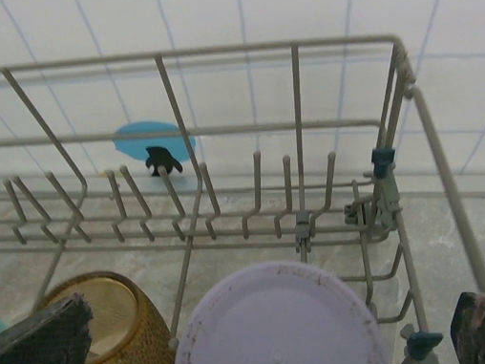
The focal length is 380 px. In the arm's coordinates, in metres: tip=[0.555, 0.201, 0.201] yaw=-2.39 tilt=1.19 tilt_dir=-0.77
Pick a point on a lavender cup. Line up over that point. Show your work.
Lavender cup: at (283, 340)
Where the gripper would land: (276, 335)
Gap right in the picture ≈ 0.002 m
Gap up in the picture ≈ -0.002 m
Picture right, in the arm's axes = (cos(yaw), sin(yaw)) = (cos(-2.39), sin(-2.39)) = (-0.731, -0.683)
Picture up, in the arm's axes = (-sin(yaw), cos(yaw)) = (0.683, -0.731)
Move = gap right × picture right + gap up × picture up = 0.002 × (-0.731, -0.683) + (-0.002) × (0.683, -0.731) = (-0.003, 0.000) m
Goal = tip + move = (0.555, 0.201) + (-0.003, 0.000) = (0.552, 0.201) m
Distance to move = √((-0.003)² + 0.000²) = 0.003 m
Lined up before moving (within 0.02 m)? 0.003 < 0.02, so yes
